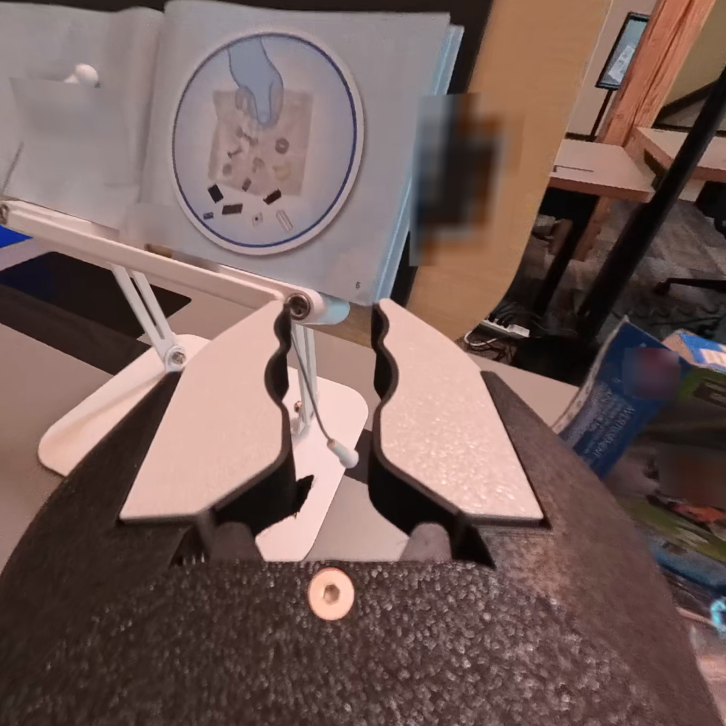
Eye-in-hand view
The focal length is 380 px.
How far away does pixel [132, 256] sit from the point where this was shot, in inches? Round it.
Its depth is about 7in.

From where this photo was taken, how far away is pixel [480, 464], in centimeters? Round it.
It's 8cm away.

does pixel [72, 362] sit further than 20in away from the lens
No

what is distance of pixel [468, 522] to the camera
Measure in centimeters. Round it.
Somewhere near 7cm.

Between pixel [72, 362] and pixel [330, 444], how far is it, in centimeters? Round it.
~28cm

